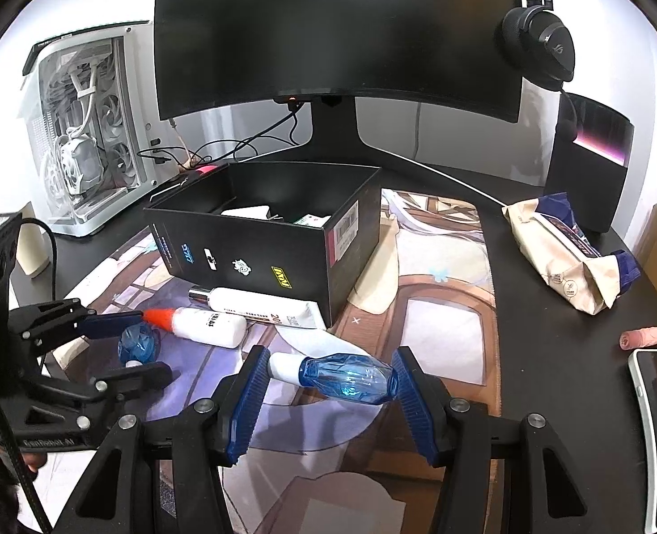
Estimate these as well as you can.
Along the camera's viewing axis, the point at (320, 57) is twenty-nine centimetres out.
Comparing the point at (358, 341) with the point at (392, 442), the object at greater depth is the point at (358, 341).
The z-distance from the camera to the point at (303, 300) is sixteen centimetres.
Between the point at (372, 248) and the point at (296, 513), the nearer to the camera turns out to be the point at (296, 513).
The 3D distance between the point at (358, 341) and the point at (392, 442) comes to seven centimetres.
In the real scene, the point at (303, 300) and the point at (320, 57) are separated by thirty-three centimetres, point to point.
Straight-line distance, the point at (511, 316) to the point at (372, 248): thirteen centimetres.
The point at (511, 316) sits seventeen centimetres from the camera.
